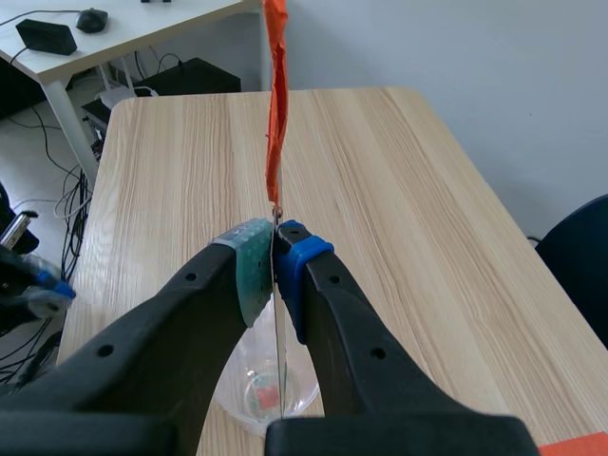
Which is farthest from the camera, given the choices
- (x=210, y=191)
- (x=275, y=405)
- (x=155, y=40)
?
(x=155, y=40)

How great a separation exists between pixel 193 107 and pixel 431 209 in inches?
18.29

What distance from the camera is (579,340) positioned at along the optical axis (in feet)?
1.434

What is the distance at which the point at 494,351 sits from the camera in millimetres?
421

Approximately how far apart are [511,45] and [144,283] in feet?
2.808

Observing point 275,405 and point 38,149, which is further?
point 38,149

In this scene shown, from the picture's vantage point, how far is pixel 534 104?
0.828 meters

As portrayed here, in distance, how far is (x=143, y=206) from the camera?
20.73 inches

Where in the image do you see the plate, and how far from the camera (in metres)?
(249, 375), 0.386 metres

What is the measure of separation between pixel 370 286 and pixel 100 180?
42.5 centimetres

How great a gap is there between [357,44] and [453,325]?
0.890 meters

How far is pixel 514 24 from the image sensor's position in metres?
0.767

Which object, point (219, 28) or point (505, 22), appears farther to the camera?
point (219, 28)

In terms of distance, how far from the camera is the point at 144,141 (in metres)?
0.619

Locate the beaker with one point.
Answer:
(267,389)

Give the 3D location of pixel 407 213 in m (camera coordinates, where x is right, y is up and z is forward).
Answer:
(0.144, 0.019, 0.555)

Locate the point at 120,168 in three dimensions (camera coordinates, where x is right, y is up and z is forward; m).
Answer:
(-0.294, 0.089, 0.572)

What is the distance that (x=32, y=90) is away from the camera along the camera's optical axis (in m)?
1.790

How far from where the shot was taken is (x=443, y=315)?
448 mm
